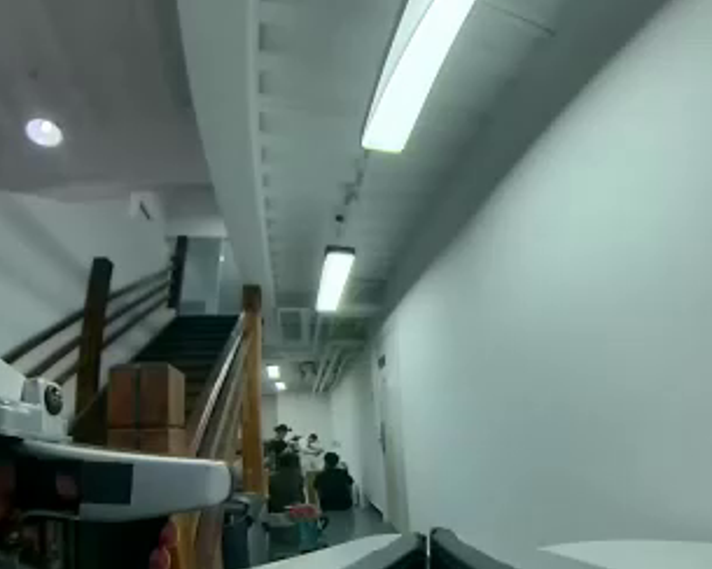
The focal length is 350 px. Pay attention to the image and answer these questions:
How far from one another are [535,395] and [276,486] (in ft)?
12.747

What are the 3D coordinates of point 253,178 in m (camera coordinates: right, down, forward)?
(-0.566, -0.586, 1.988)

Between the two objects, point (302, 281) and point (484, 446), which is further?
point (302, 281)

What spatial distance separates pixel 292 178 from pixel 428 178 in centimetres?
87.4

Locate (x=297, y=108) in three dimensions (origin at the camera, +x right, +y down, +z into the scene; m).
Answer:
(-0.317, -0.911, 1.837)

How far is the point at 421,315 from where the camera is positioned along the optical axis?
2672 millimetres

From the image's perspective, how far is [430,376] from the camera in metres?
2.401

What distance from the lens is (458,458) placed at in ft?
6.069

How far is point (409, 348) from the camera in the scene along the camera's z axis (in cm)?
292.5

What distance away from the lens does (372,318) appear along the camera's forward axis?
174.06 inches

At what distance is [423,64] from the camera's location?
114.5 centimetres

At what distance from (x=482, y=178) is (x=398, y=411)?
2.263 meters

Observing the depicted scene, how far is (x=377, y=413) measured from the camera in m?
4.037

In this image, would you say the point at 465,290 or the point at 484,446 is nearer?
the point at 484,446

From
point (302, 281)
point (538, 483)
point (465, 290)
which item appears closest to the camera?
point (538, 483)

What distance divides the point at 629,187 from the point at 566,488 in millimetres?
1046

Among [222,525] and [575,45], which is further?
[222,525]

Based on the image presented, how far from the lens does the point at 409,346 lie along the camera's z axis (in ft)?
9.607

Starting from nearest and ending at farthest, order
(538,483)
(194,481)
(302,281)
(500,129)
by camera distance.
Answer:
(194,481) → (538,483) → (500,129) → (302,281)

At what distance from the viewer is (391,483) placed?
3354mm

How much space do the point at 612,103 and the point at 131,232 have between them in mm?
4530

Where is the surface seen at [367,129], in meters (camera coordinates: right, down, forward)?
(0.033, -0.638, 1.457)

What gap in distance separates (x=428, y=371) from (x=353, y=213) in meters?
1.311
